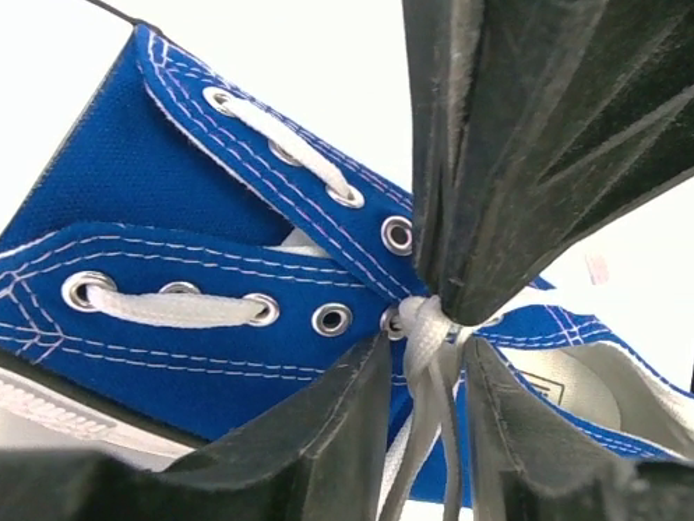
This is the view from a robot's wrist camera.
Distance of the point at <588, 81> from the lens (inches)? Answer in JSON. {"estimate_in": 3.3}
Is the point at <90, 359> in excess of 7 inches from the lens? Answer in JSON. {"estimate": false}
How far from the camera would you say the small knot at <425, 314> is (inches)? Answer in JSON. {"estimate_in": 5.2}
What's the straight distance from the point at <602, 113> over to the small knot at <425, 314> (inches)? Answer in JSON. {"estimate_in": 2.3}
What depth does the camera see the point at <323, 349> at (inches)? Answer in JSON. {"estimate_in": 6.0}
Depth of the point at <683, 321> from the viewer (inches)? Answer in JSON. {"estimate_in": 11.1}
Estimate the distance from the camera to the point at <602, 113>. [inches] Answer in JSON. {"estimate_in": 3.6}
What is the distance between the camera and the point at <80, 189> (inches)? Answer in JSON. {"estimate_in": 5.1}
